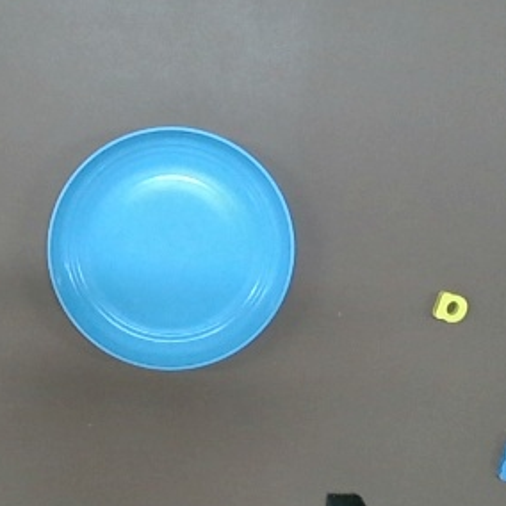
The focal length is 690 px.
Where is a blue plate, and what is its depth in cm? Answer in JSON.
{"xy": [171, 223], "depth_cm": 56.7}
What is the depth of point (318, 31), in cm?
55.0
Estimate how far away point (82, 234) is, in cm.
56.3
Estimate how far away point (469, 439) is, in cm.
60.6
